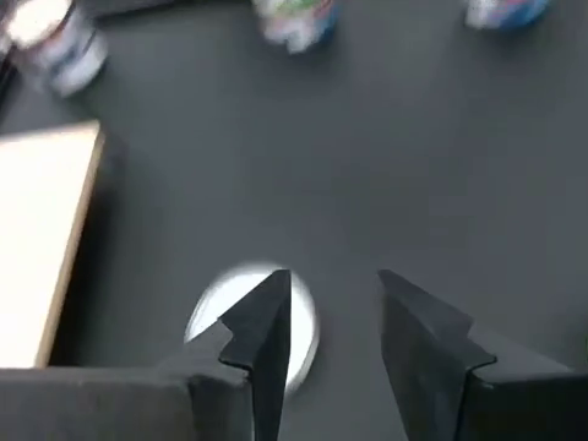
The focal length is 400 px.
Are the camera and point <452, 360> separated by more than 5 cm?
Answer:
Yes
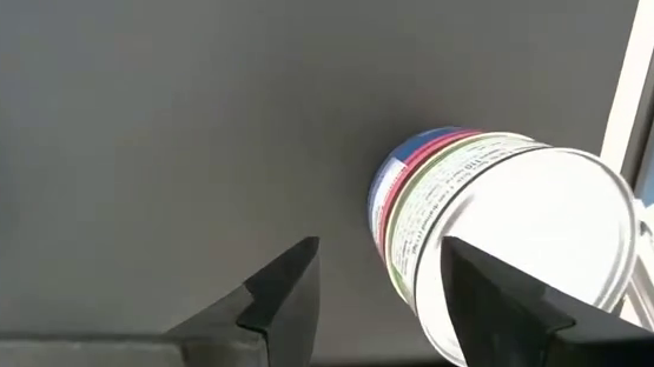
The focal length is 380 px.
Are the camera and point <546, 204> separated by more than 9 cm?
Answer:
Yes
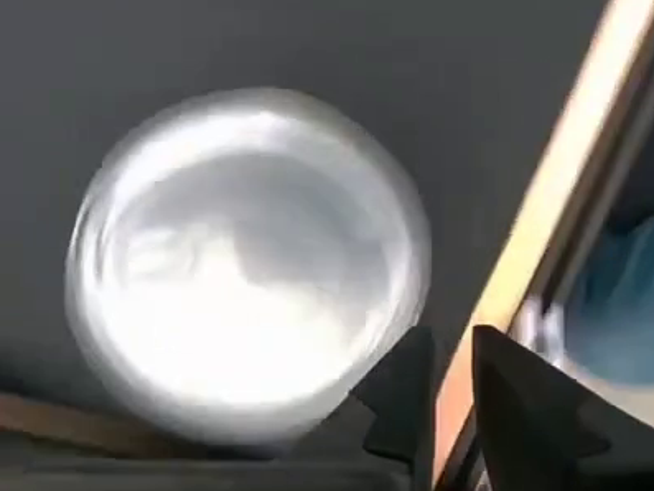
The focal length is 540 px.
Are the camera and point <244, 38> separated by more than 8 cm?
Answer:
Yes
